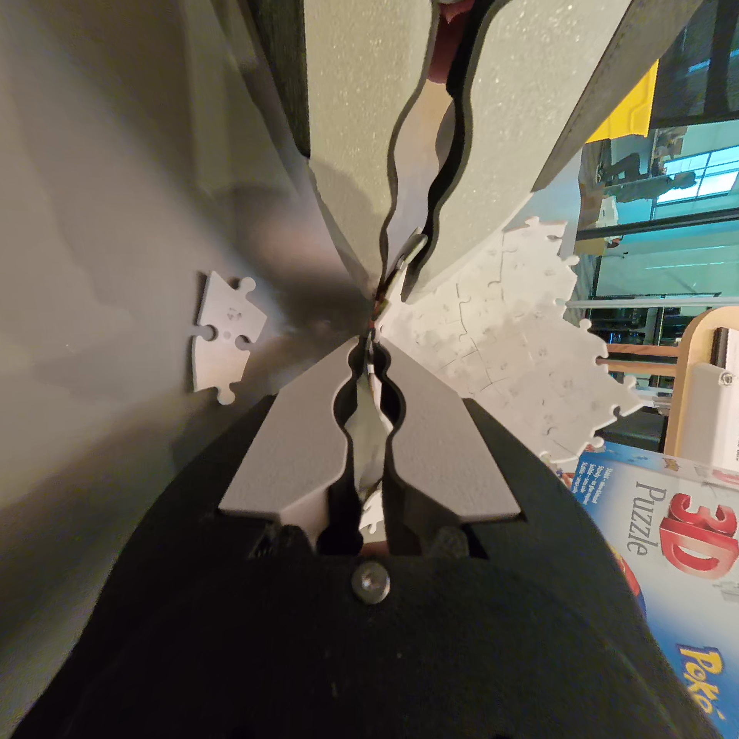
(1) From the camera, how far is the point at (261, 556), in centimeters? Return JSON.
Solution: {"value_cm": 5.9}
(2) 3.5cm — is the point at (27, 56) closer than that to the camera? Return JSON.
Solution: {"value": false}
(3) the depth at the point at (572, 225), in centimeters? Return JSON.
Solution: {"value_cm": 60.6}
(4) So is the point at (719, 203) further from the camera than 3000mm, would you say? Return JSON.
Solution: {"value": true}
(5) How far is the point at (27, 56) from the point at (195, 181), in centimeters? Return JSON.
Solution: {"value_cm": 3.8}
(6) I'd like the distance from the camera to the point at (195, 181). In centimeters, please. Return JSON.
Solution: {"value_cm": 10.0}
